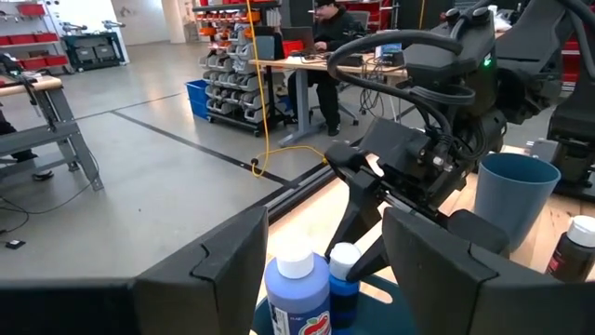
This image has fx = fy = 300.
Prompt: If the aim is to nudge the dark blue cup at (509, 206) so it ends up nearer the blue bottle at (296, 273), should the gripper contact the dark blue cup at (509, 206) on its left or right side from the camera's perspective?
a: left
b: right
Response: b: right

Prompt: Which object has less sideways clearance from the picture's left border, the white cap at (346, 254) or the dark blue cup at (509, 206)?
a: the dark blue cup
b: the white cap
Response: b: the white cap

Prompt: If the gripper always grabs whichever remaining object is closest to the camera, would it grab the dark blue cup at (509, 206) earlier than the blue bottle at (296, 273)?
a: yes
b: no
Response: b: no

